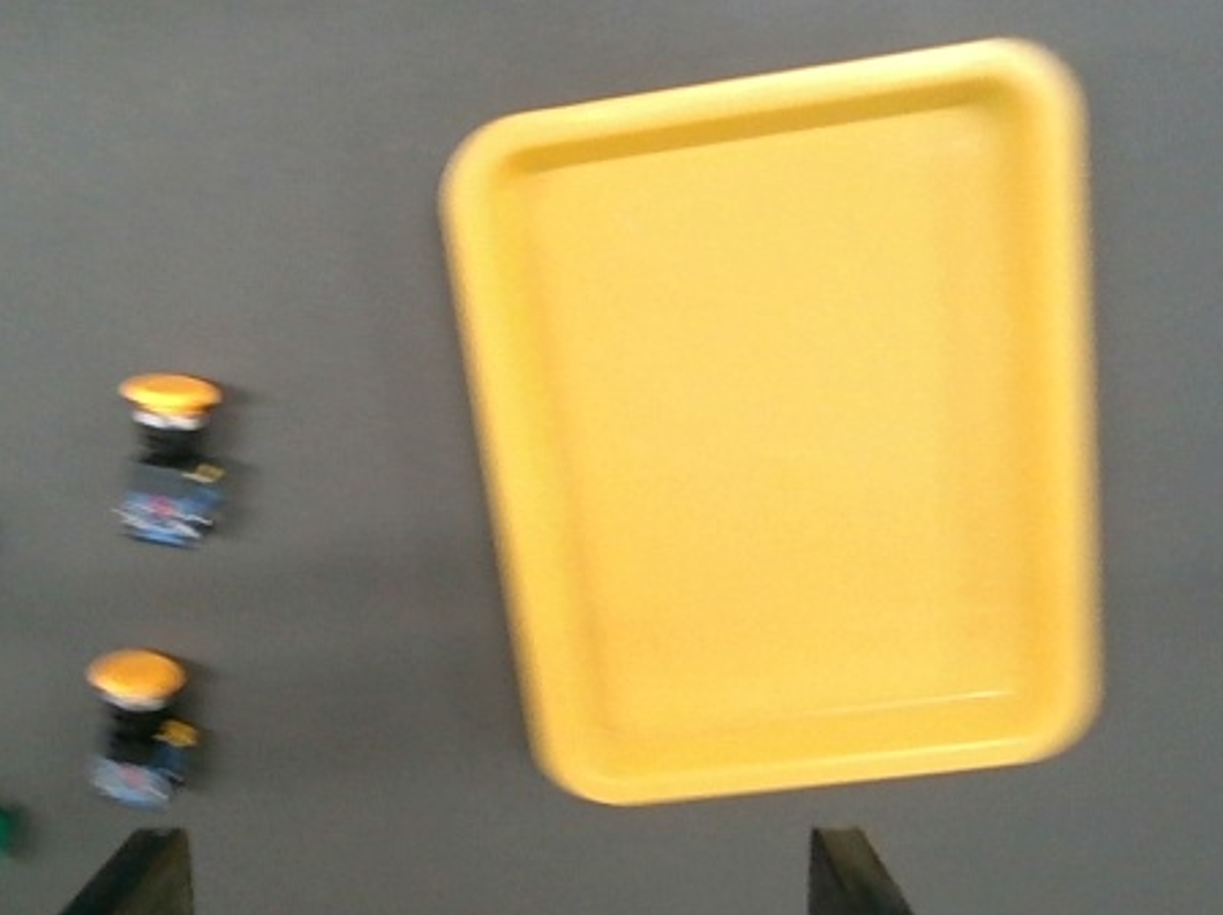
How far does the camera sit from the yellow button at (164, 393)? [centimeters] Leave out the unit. 49.7
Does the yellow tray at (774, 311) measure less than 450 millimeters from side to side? yes
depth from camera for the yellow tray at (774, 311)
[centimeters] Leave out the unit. 48.7
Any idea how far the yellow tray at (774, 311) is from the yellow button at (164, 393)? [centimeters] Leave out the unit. 28.8
